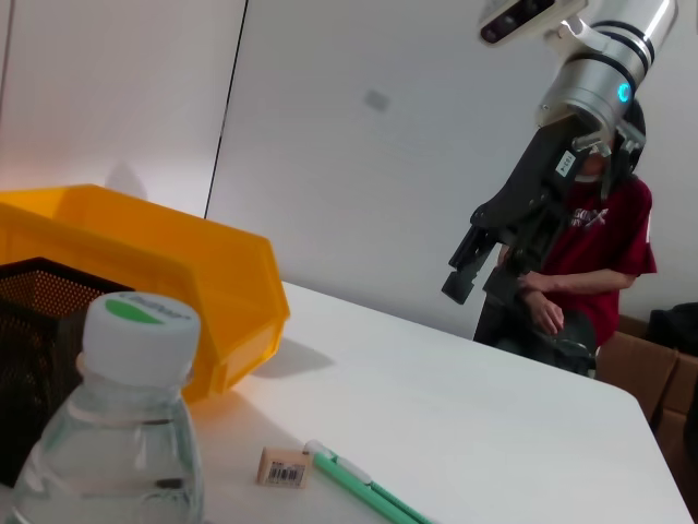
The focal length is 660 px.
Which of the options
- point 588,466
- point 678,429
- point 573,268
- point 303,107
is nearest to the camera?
point 588,466

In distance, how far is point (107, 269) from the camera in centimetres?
48.0

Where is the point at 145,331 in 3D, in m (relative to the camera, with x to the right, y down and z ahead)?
(-0.053, 0.018, 0.182)

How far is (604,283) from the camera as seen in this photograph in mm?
2044

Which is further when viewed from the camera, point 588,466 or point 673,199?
point 673,199

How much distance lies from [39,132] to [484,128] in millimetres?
517

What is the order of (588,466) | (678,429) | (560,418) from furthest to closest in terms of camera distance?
(678,429) → (560,418) → (588,466)

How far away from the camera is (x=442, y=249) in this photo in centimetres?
88.3

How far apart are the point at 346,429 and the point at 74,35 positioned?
1.329 ft

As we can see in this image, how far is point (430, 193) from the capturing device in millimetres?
872

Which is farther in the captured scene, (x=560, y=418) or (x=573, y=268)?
(x=573, y=268)

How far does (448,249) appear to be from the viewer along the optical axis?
2.892 ft

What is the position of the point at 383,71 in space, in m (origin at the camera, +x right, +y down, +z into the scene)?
(0.054, -0.249, 0.855)

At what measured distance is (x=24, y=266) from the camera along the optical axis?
1.372ft

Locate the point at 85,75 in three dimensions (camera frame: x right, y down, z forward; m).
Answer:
(-0.230, -0.171, 0.604)

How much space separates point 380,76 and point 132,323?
28.73 inches

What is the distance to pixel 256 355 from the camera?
1.783ft

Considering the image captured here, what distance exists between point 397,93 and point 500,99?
12.9 cm

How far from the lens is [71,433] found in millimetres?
191

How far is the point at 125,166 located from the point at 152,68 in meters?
0.107

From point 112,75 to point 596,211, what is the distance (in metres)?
1.749

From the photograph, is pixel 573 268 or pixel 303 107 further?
pixel 573 268

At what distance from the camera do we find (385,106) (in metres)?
0.862
